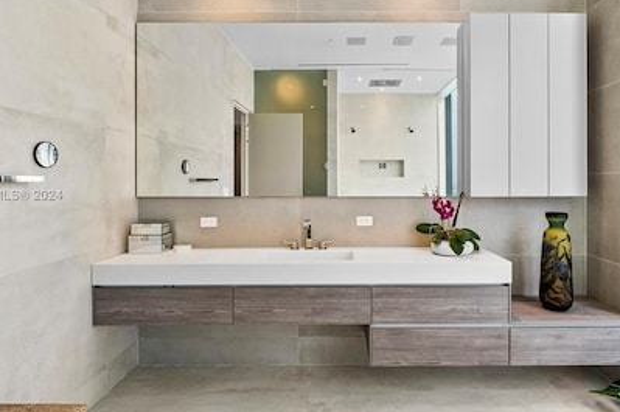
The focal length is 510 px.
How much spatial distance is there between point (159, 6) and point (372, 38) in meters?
1.33

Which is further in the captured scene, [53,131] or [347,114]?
[347,114]

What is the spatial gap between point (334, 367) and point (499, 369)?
40.3 inches

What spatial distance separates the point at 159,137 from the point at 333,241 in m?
1.24

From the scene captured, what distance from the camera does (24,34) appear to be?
2.17 meters

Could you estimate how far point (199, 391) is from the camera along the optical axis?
2942mm

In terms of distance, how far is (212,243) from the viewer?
10.8 feet

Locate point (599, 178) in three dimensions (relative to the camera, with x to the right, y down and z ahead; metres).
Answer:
(1.73, -0.17, 2.89)

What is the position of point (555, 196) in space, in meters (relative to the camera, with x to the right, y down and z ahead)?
(1.49, -0.06, 2.95)

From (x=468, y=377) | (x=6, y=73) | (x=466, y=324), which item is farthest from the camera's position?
(x=468, y=377)

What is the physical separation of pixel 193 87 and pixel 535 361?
251 centimetres

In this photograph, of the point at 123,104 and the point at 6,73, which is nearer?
the point at 6,73

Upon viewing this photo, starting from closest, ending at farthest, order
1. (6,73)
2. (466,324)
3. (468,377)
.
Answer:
(6,73)
(466,324)
(468,377)

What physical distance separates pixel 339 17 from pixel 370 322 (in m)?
1.84

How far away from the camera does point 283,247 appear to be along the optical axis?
127 inches

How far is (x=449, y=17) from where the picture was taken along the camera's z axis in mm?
3059

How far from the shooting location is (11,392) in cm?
215

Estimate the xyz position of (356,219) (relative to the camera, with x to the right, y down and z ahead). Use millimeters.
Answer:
(301, 87, 3188)

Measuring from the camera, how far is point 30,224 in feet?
7.37

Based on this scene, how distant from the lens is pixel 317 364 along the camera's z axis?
326cm

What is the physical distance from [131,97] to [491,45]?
84.2 inches

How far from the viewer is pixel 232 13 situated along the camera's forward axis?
320cm

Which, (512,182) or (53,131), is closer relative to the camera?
(53,131)
